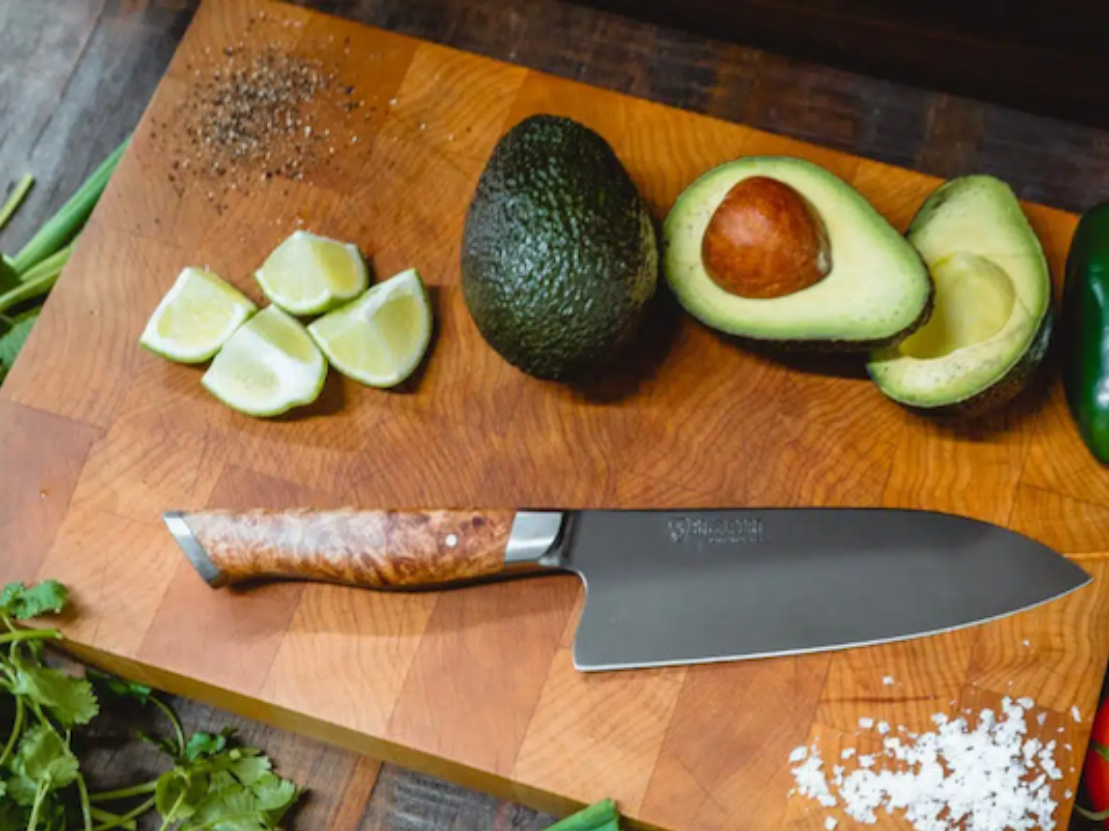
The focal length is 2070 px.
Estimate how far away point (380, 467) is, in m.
0.705
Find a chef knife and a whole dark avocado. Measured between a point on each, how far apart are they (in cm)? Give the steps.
Chef knife: at (668, 570), depth ≈ 67.5 cm
Whole dark avocado: at (556, 249), depth ≈ 65.2 cm
Gap in the image plane ≈ 10.7 cm
Depth gap = 67.5 − 65.2 = 2.3 cm
Total distance = √(gap in the image plane² + depth gap²) = √(10.7² + 2.3²) = 10.9 cm
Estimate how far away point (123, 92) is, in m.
0.822
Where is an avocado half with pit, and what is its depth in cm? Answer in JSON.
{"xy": [792, 260], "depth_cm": 64.8}
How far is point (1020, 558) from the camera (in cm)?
68.1
